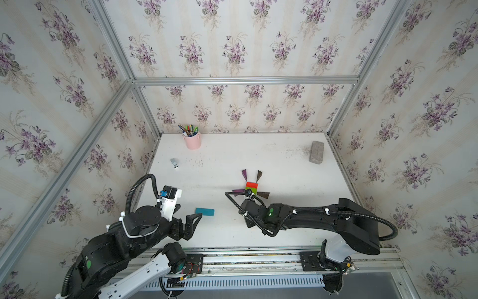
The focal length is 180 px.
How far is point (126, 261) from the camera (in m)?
0.391
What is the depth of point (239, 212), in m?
0.662
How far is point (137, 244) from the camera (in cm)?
40.1
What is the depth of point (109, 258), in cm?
37.4
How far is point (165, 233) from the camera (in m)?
0.486
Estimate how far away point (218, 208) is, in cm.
91.2
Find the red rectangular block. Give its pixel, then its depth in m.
(249, 185), 0.961 m
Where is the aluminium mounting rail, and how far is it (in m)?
(223, 261), 0.757 m
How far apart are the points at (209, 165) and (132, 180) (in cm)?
41.1
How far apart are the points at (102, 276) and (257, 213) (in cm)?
43.1
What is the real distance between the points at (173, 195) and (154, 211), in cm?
8.7
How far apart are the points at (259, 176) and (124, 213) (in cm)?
70.1
